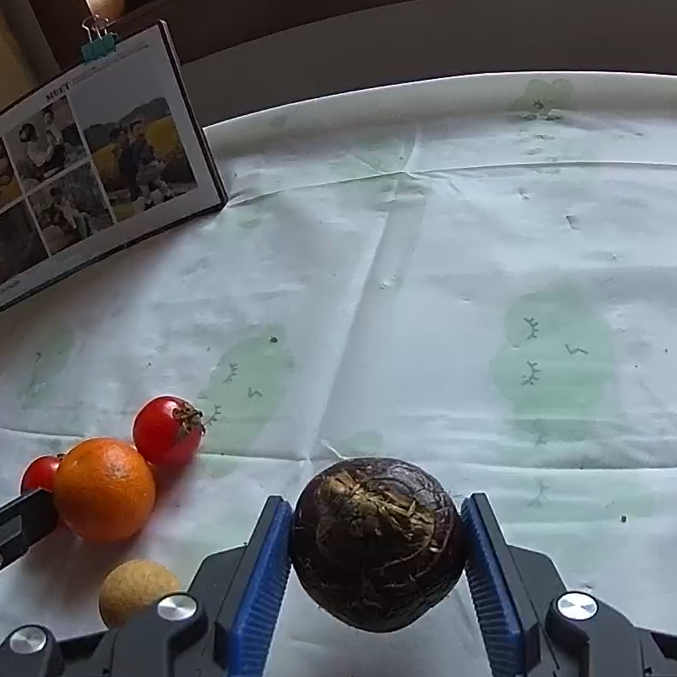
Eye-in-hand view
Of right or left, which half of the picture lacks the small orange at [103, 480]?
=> right
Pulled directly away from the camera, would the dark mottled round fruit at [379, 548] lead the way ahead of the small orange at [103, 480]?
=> no
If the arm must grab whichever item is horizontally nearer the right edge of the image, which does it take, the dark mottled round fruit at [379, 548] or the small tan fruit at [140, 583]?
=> the dark mottled round fruit
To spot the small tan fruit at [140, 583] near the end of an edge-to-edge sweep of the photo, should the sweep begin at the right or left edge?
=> right
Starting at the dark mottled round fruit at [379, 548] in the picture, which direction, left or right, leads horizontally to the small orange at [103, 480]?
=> left
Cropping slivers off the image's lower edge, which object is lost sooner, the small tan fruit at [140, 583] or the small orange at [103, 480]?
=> the small tan fruit
